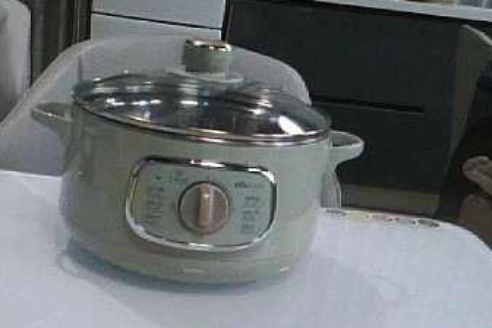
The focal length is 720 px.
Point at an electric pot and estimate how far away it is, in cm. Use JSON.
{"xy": [199, 174], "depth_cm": 56.3}
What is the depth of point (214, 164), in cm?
56.3
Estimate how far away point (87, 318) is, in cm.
56.0
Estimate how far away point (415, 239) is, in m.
0.828
